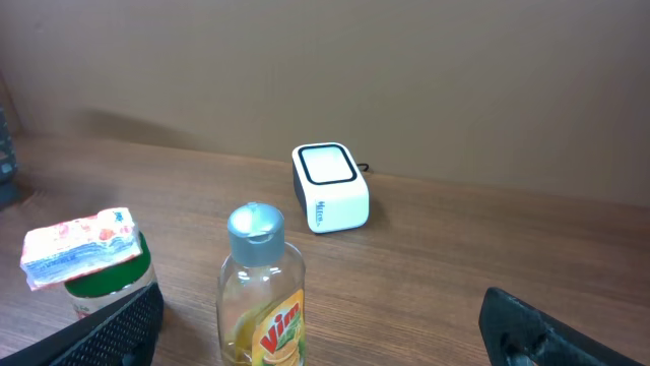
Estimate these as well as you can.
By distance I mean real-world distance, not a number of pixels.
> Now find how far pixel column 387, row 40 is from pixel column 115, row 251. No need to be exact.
about 48 cm
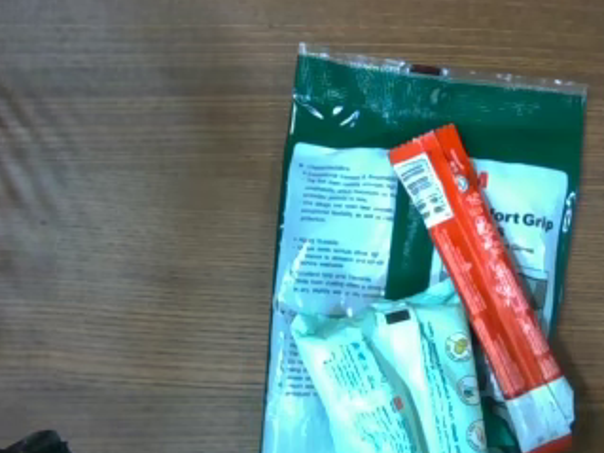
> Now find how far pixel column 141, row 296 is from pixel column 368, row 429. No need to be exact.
about 13 cm
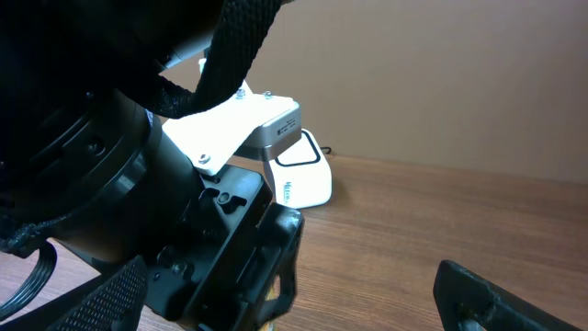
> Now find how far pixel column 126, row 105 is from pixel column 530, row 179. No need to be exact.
about 67 cm
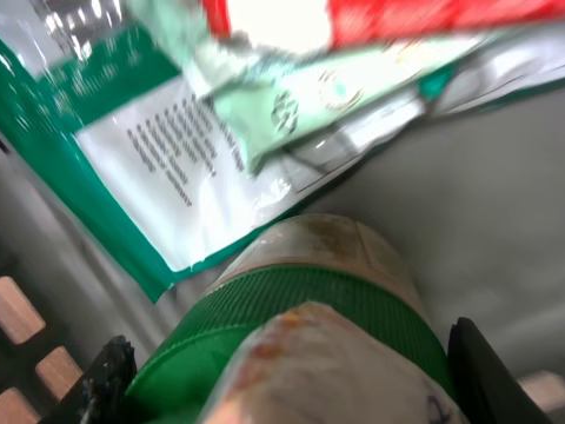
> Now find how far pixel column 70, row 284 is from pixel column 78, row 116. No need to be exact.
about 7 cm
